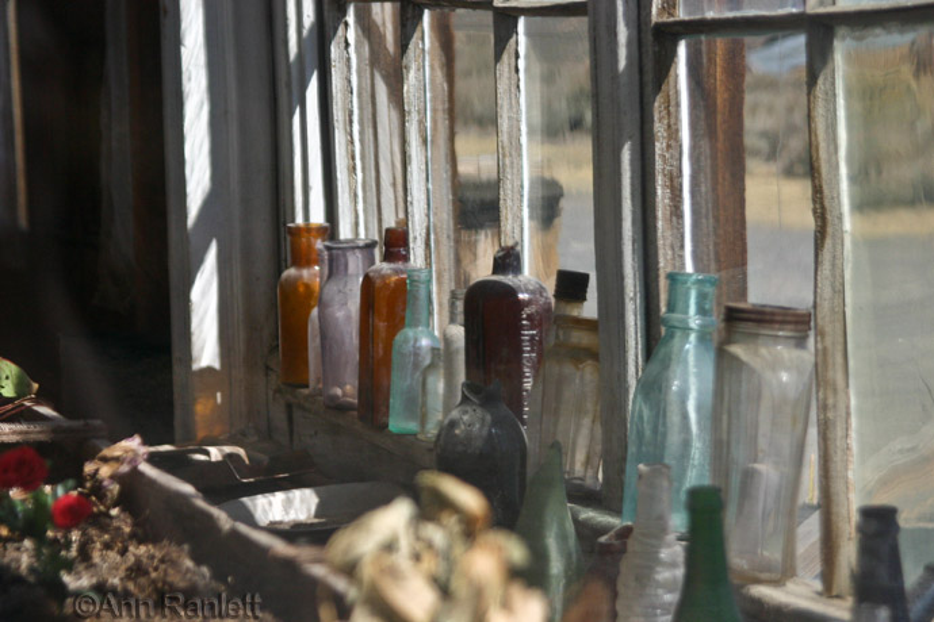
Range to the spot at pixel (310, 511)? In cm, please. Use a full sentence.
The depth of the spot at pixel (310, 511) is 176 cm.
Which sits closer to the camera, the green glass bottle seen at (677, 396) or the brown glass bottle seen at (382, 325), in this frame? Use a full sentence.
Between the green glass bottle seen at (677, 396) and the brown glass bottle seen at (382, 325), the one that comes first in depth is the green glass bottle.
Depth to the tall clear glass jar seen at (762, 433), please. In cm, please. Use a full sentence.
In this image, the depth of the tall clear glass jar seen at (762, 433) is roughly 141 cm.
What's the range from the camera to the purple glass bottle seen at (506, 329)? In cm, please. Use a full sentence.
The distance from the camera to the purple glass bottle seen at (506, 329) comes out to 165 cm.
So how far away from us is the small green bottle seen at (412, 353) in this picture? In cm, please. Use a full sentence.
From the lens, the small green bottle seen at (412, 353) is about 180 cm away.
